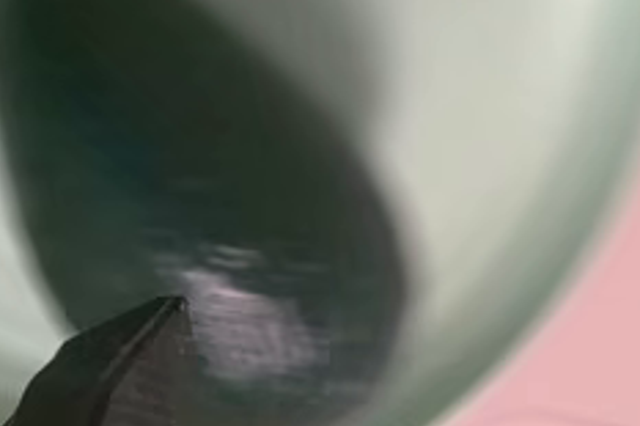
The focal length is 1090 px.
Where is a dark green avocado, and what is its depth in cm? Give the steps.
Position in the image: (177, 169)
Opposite edges: (58, 304), (277, 73)
Size in pixels = √((277 − 58)² + (304 − 73)²) = 318 px
True size ≈ 5.7 cm
Depth = focal length × true size / size in pixels = 1090 × 5.7 / 318 = 19.5 cm
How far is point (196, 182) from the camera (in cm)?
18.4
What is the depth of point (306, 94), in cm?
20.8
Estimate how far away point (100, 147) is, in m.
0.18
